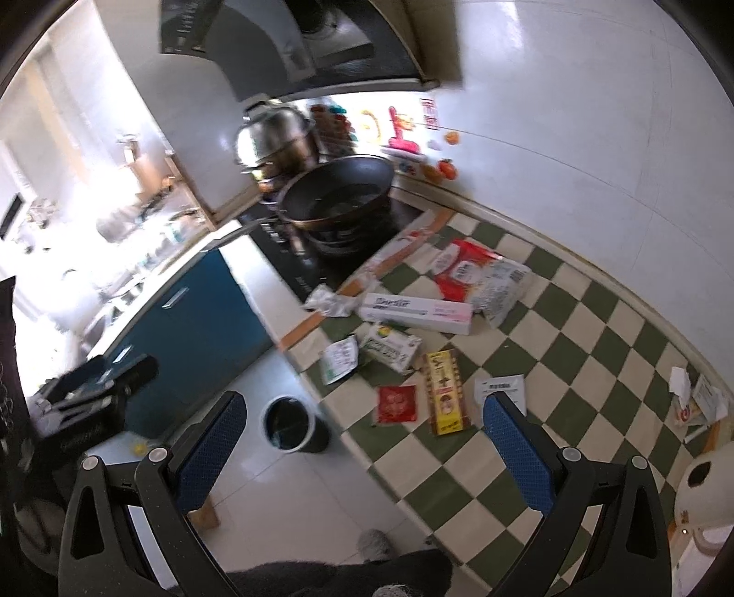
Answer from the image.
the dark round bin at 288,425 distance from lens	112.5 centimeters
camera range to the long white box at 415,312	40.6 centimeters
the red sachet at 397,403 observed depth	36.4 centimeters
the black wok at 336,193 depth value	71.4 centimeters
